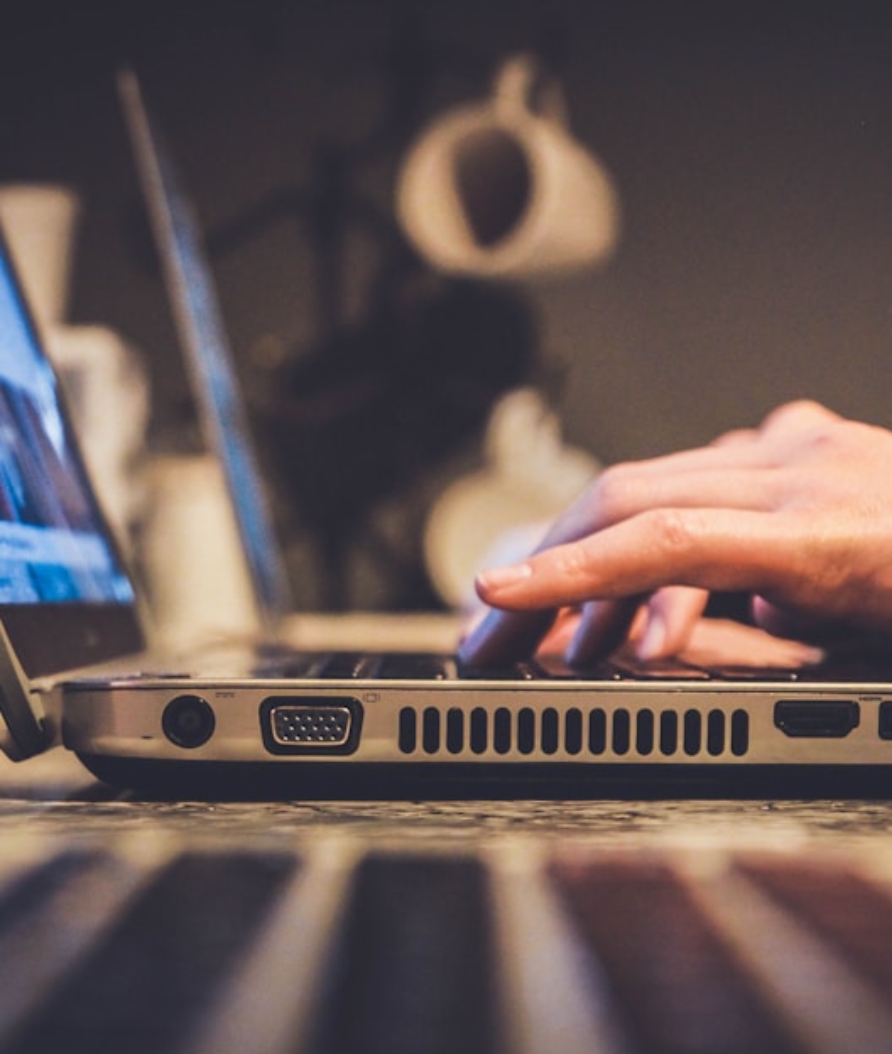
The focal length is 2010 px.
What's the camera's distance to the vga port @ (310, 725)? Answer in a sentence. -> In this image, the depth of the vga port @ (310, 725) is roughly 0.381 metres.
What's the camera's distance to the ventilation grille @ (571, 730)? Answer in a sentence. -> In this image, the depth of the ventilation grille @ (571, 730) is roughly 0.381 metres.
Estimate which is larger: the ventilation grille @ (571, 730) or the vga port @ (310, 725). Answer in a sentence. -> In reality, between the ventilation grille @ (571, 730) and the vga port @ (310, 725), the bigger object is the ventilation grille.
